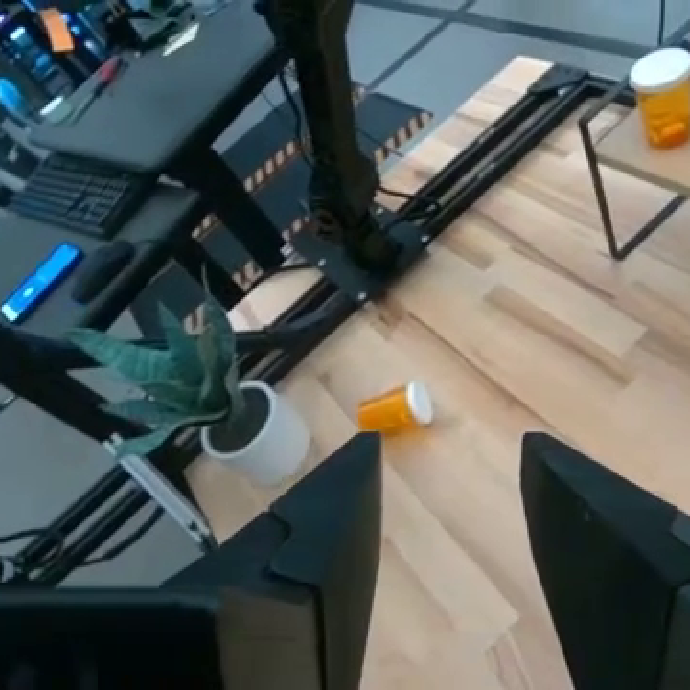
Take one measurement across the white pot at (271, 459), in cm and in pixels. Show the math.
Real size ≈ 8.8 cm
Edges: (233, 467), (289, 403)
Apparent size = sqrt((289 - 233)^2 + (467 - 403)^2) = 85 px
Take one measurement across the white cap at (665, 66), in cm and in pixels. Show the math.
Real size ≈ 4.9 cm
Edges: (635, 87), (687, 52)
Apparent size = sqrt((687 - 635)^2 + (87 - 52)^2) = 63 px
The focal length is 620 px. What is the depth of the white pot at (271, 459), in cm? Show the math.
Depth = focal length * real size / apparent size = 620 * 8.8 / 85 = 64.2 cm
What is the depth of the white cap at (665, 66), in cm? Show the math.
Depth = focal length * real size / apparent size = 620 * 4.9 / 63 = 48.2 cm
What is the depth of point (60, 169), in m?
1.319
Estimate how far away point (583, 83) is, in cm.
83.1
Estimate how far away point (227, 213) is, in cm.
111.3
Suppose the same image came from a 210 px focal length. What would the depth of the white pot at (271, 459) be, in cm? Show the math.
Depth = focal length * real size / apparent size = 210 * 8.8 / 85 = 21.7 cm
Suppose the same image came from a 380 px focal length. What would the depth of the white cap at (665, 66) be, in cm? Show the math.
Depth = focal length * real size / apparent size = 380 * 4.9 / 63 = 29.6 cm
